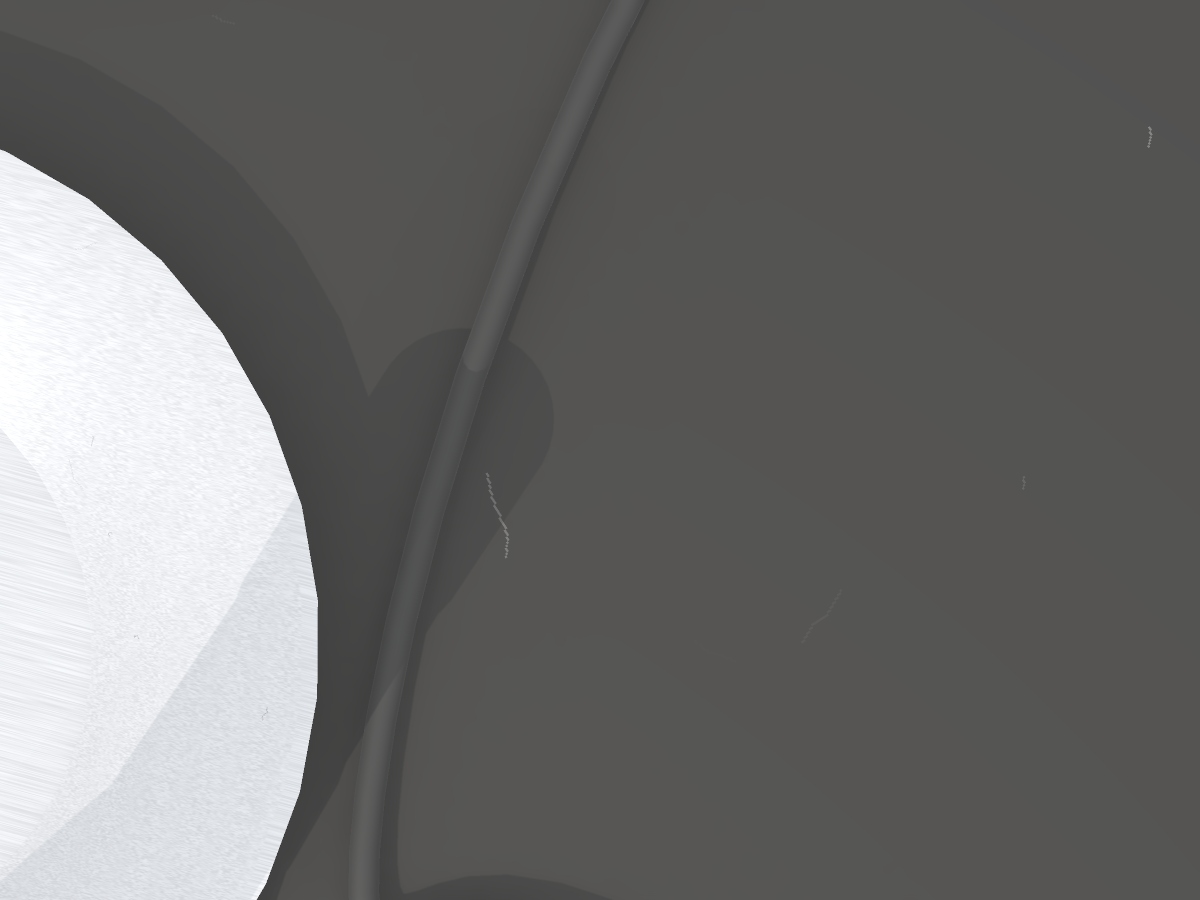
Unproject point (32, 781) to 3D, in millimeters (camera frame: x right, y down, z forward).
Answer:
(-116, 68, 815)

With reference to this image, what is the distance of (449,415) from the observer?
0.82 meters

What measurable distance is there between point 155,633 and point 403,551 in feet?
0.17

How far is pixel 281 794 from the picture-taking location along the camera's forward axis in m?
0.80

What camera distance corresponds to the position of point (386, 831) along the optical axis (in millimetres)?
818

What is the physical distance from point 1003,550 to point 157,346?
17.9 centimetres

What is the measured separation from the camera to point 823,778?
0.82 m

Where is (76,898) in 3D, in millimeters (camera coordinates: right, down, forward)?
(-106, 91, 807)

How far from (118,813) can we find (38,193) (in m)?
0.13

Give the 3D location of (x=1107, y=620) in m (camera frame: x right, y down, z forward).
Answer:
(0.105, 0.035, 0.821)

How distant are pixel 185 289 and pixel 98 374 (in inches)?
1.00

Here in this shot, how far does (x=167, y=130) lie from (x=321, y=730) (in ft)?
0.42

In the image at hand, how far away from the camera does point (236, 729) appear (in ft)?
2.64

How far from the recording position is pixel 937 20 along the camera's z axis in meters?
0.83

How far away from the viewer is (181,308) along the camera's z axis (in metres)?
0.81

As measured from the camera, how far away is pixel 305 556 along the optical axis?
31.71 inches

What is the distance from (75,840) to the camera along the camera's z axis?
810mm
